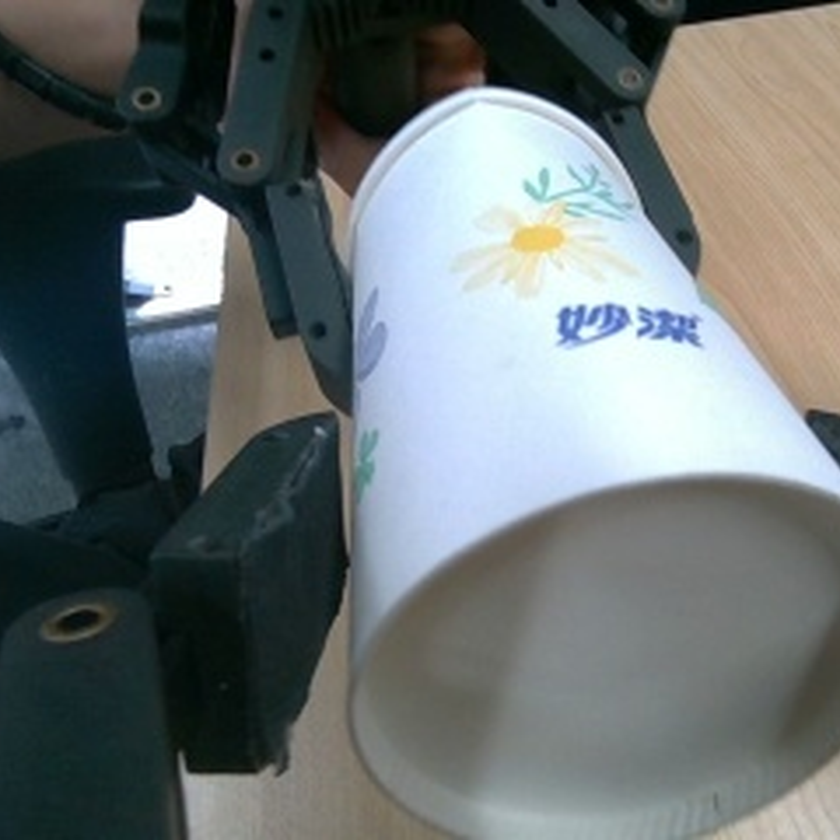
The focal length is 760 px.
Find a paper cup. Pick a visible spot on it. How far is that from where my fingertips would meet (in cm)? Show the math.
Where the fingertips would meet: at (562, 463), depth ≈ 11.2 cm
Paper cup: at (631, 589), depth ≈ 7.1 cm
Forward = object depth - fingertip depth = 7.1 - 11.2 = -4.1 cm
Right of the fingertips ≈ 0.3 cm
Down from the fingertips ≈ 0.9 cm
Straight-line distance = √(forward² + right² + down²) = √((-4.1)² + 0.3² + 0.9²) = 4.2 cm
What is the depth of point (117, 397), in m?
0.481
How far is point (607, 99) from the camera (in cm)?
13.9
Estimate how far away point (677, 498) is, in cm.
6.6
